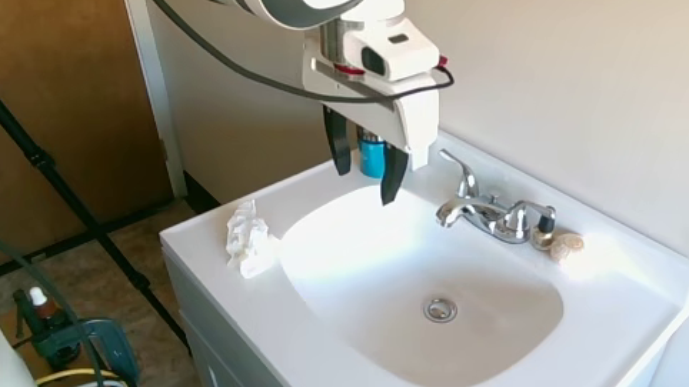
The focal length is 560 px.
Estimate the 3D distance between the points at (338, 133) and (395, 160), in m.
0.099
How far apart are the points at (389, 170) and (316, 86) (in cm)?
13.7
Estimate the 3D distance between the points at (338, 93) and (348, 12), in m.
0.147
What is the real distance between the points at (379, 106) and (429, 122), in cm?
5.7
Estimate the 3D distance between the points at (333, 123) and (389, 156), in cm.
10.2
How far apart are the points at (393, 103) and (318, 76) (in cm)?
13.0
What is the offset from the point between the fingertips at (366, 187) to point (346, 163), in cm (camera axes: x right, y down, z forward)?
-2.7, -3.1, 1.5
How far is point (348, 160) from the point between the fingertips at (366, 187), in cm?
4.5
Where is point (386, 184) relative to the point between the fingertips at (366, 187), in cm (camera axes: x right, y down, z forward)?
2.8, -0.3, -5.5
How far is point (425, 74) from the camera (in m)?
0.551
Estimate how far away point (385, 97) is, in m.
0.566
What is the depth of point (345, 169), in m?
0.704
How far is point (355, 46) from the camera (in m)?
0.535
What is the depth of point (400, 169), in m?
0.628
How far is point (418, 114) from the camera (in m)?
0.544
